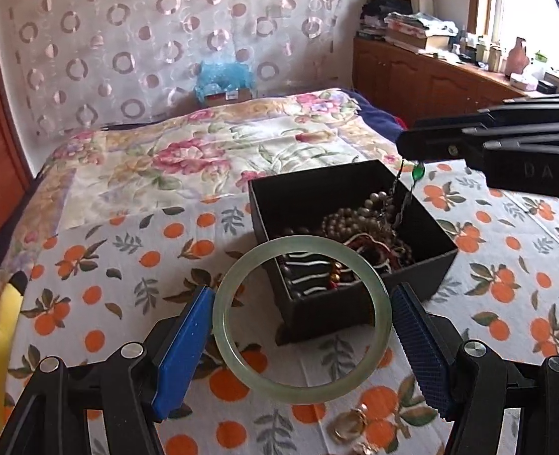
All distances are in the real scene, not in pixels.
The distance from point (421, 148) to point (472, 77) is 148.5 cm.
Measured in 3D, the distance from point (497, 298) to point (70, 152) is 138.9 cm.
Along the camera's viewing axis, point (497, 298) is 22.0 cm out.
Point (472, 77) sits 115.8 cm from the camera.
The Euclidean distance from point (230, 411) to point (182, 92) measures 202.8 cm.
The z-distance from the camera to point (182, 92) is 183.1 cm.
